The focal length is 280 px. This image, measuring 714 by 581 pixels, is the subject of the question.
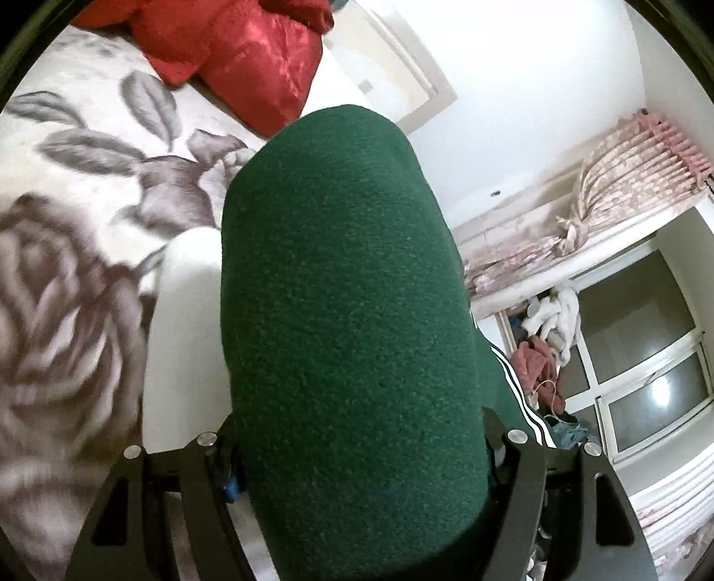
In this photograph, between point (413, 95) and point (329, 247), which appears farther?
point (413, 95)

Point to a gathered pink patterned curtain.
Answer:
(632, 178)

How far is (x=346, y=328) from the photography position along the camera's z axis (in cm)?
6.2

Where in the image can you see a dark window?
(655, 375)

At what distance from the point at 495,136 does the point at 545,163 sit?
447 millimetres

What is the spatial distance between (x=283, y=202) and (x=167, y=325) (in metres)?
0.196

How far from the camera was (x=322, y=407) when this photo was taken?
0.057 meters

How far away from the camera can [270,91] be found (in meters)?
0.462

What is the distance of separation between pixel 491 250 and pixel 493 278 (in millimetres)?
156

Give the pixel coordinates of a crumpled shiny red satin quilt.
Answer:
(249, 55)

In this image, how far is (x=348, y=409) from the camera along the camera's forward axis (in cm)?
5.6

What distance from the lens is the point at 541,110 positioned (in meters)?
1.037

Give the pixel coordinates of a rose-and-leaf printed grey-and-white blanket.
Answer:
(84, 251)

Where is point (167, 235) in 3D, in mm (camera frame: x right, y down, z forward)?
(-248, -76, 302)

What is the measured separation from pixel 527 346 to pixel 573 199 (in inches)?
30.71

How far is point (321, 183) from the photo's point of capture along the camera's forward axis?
2.93 inches

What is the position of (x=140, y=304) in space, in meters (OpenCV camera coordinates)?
(-0.241, 0.012, 0.244)

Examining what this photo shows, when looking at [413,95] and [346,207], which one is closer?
[346,207]

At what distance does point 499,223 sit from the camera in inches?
52.06

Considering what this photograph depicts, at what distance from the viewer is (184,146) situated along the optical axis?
1.208 feet

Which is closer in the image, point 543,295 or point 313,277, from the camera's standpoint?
point 313,277
